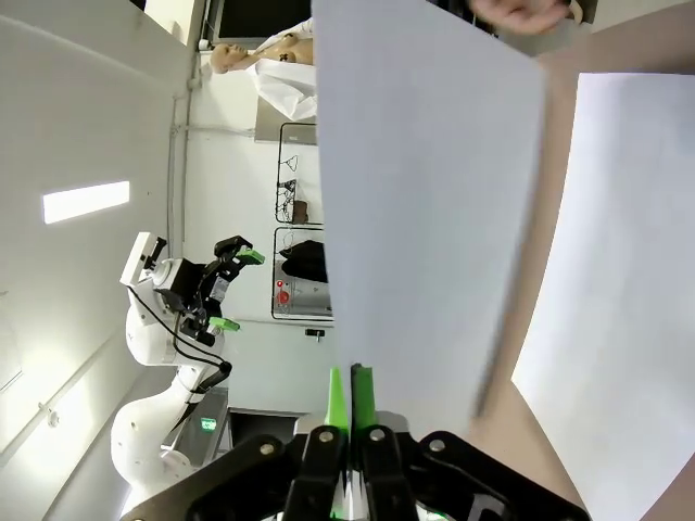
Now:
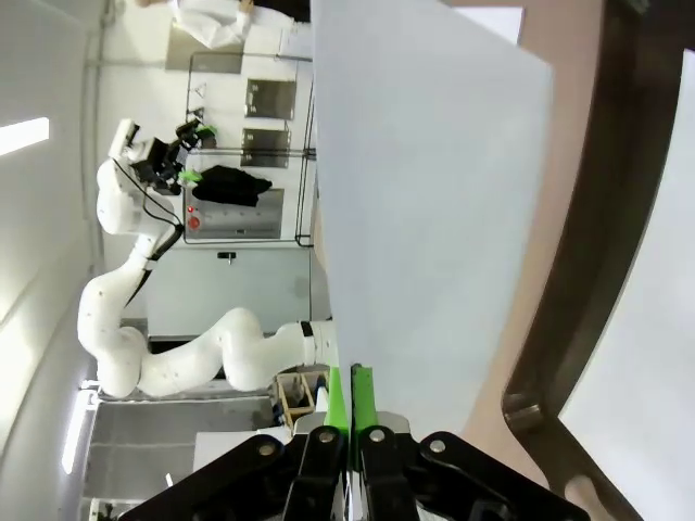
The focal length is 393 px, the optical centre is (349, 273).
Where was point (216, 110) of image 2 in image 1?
[308, 183]
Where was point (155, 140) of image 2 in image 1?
[184, 262]
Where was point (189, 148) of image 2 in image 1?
[229, 275]
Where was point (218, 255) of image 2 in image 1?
[306, 332]
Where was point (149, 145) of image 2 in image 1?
[175, 269]
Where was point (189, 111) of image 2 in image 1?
[280, 184]
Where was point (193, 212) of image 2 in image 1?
[283, 286]
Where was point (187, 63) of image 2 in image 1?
[277, 133]
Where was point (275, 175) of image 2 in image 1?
hidden
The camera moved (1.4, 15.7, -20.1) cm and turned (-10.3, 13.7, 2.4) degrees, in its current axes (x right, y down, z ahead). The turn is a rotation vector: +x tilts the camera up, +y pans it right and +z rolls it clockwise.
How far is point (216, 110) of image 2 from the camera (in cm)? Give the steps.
Same point in image 1: (308, 183)
Lens distortion: too large to triangulate
Estimated depth ≈ 400.4 cm
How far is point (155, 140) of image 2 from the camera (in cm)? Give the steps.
Same point in image 1: (184, 262)
Lens distortion: too large to triangulate
Estimated depth ≈ 62.9 cm
